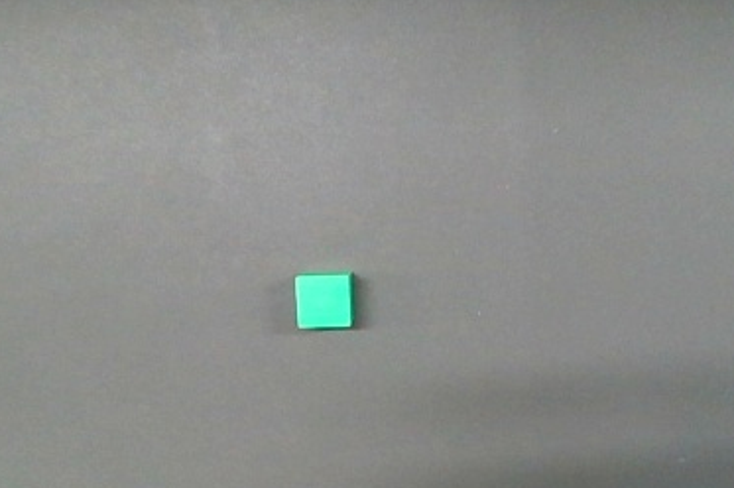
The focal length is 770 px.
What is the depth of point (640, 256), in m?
0.537
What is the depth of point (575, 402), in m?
0.556
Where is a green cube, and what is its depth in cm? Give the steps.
Position in the image: (321, 292)
Edges: (296, 301), (353, 301)
Apparent size = 353 - 296 = 57 px
Real size ~ 3.8 cm
Depth = focal length * real size / apparent size = 770 * 3.8 / 57 = 51.3 cm
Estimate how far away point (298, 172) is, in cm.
52.8
